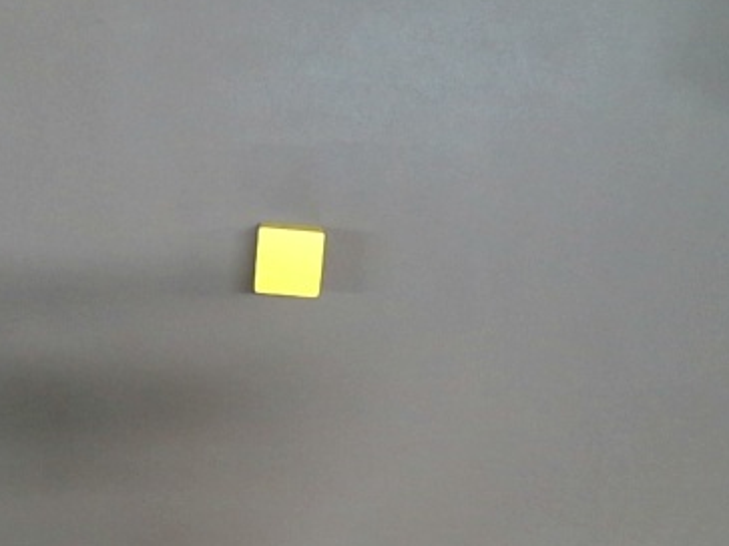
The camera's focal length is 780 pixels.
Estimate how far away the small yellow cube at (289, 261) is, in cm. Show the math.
True span ≈ 5.1 cm
Edge pixels: (287, 296), (292, 228)
Span in pixels = √((292 − 287)² + (296 − 228)²) = 68 px
Depth = focal length × true span / span in pixels = 780 × 5.1 / 68 = 58.5 cm
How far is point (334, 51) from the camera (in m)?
0.59
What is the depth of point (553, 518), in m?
0.67
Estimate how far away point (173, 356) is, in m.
0.65
